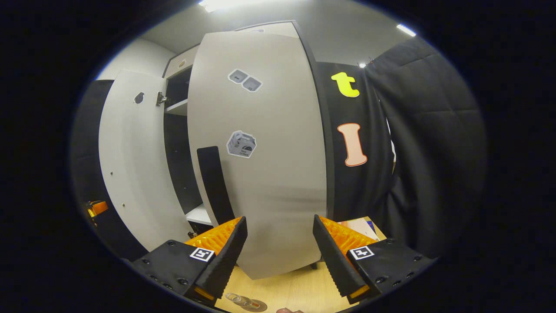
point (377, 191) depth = 79.7 centimetres
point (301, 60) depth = 24.1 centimetres
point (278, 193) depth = 29.5 centimetres
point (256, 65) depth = 24.2 centimetres
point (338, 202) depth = 82.1 centimetres
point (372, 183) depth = 80.5 centimetres
